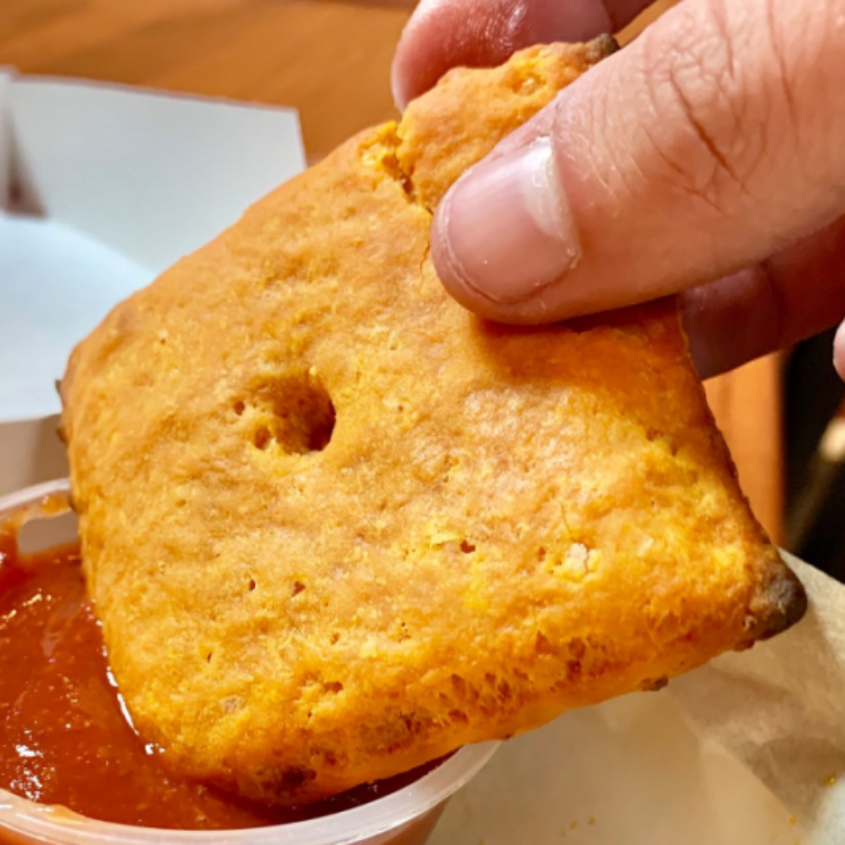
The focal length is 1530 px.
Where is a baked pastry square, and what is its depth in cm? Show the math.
Pixel: (393, 481)
Edge pixels: (75, 468), (744, 500)
Size in pixels = √((744 - 75)² + (500 - 468)²) = 670 px
Actual size ≈ 6.2 cm
Depth = focal length · actual size / size in pixels = 1530 · 6.2 / 670 = 14.2 cm
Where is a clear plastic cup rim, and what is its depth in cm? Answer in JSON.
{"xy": [68, 820], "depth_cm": 14.7}
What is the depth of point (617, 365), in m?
0.134
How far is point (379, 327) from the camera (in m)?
0.145
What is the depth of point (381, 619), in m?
0.136
